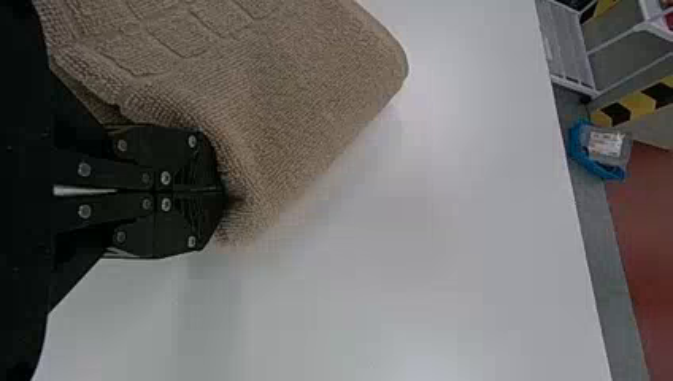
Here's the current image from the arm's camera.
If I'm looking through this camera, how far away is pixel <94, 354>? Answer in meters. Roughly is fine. 0.17 m.
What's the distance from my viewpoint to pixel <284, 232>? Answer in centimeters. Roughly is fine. 22 cm.
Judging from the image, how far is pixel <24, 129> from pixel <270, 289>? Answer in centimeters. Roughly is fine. 14 cm.
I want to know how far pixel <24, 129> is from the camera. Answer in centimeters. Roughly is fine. 10 cm.
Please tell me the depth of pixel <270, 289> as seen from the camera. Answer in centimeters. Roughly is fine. 21 cm.
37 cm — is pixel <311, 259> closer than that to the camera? Yes.
